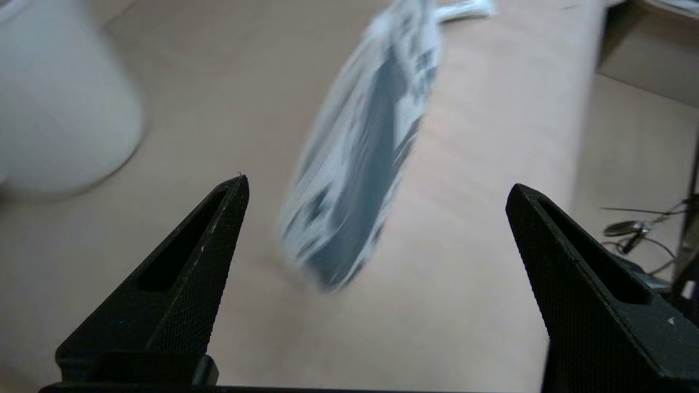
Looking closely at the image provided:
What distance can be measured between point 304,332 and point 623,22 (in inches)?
63.63

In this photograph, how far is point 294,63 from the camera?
0.25 meters

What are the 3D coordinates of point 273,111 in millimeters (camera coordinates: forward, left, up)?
(231, 50, 60)

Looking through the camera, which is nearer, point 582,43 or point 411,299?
point 411,299

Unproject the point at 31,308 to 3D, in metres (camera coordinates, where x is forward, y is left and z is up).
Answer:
(0.167, 0.152, -0.050)

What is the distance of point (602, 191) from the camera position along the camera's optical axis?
1.14 meters

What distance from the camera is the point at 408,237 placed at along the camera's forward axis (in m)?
0.19

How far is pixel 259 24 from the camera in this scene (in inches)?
10.62

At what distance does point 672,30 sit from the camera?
1.13 m

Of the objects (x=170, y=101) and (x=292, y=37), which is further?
(x=292, y=37)

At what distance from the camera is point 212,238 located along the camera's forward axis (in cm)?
8.9

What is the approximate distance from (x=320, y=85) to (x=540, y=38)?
0.593ft

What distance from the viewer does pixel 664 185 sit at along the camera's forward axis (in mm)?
1159

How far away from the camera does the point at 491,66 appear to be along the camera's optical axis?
259 mm

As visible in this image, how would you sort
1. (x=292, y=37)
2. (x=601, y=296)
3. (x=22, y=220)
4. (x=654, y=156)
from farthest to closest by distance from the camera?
(x=654, y=156), (x=292, y=37), (x=22, y=220), (x=601, y=296)

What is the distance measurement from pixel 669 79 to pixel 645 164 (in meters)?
0.35

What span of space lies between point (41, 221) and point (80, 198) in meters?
0.02
